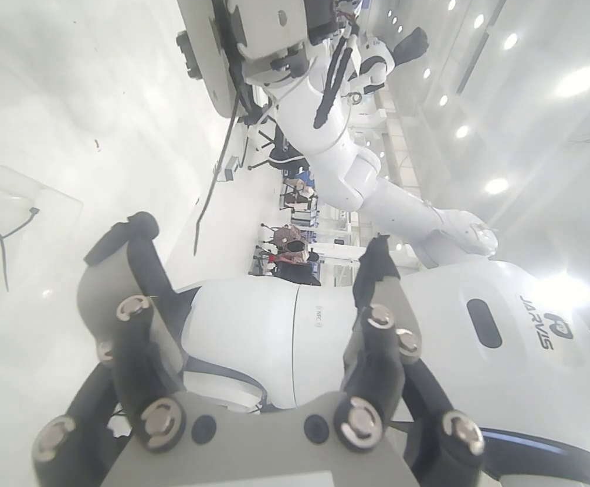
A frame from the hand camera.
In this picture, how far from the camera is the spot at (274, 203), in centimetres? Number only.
488.4

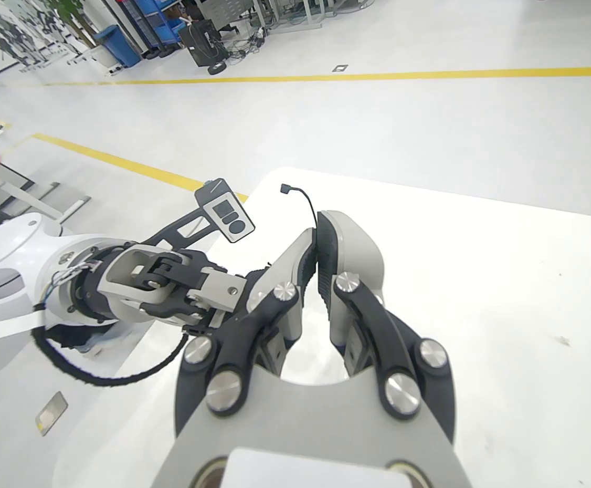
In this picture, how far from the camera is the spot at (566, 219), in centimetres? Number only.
29.0

